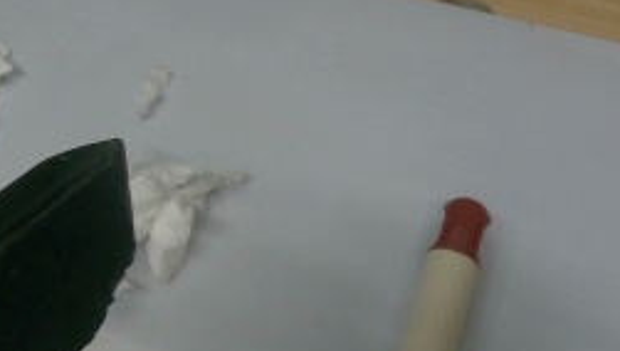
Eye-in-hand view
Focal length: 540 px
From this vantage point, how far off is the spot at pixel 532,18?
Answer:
Approximately 14.5 inches.
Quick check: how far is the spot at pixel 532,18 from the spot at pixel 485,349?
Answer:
Close to 9.8 inches.
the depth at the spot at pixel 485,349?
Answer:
It's about 9.0 inches away.
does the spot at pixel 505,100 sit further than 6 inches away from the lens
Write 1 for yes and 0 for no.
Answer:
1
